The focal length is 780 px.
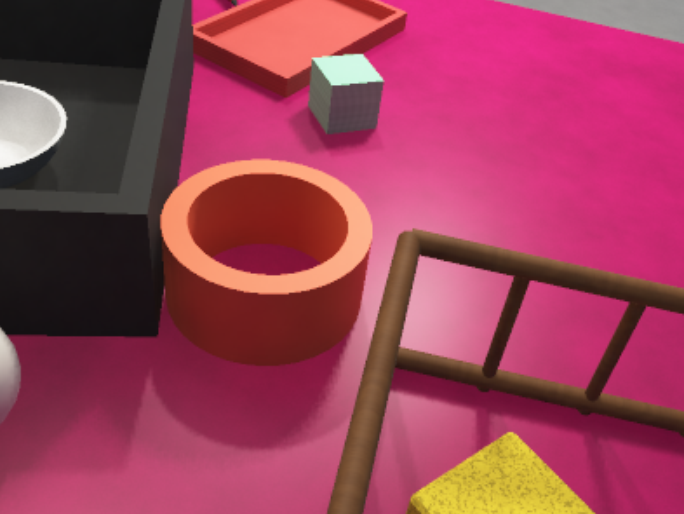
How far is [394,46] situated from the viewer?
62.9 cm

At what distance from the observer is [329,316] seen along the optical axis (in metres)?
0.363

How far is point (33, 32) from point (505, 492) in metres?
0.427

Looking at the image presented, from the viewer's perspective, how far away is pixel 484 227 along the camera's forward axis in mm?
466

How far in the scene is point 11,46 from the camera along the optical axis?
0.536m

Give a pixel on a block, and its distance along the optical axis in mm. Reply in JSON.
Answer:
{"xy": [345, 93], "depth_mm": 506}

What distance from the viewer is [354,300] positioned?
1.233 feet

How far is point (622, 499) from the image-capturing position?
332 mm

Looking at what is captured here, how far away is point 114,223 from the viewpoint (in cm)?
32.8

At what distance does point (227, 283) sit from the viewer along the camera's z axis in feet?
1.114

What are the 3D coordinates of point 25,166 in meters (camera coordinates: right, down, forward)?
(-0.164, -0.047, 0.416)

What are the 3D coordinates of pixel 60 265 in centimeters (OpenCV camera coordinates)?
(-12.1, 0.4, 34.2)

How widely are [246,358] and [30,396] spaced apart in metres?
0.093

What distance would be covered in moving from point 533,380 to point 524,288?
6.1cm
